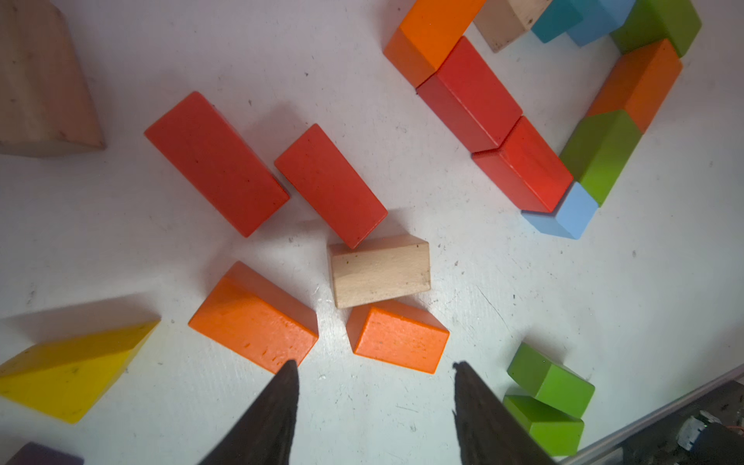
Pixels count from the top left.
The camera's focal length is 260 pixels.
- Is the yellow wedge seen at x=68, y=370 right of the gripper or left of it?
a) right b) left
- b
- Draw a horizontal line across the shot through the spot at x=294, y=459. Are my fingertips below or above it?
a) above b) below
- a
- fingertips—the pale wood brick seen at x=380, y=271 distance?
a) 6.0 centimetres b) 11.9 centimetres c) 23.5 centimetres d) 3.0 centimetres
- a
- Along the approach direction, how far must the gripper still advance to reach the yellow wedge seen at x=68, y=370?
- 1.6 centimetres
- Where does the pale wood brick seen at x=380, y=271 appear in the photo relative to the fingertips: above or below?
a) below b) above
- b
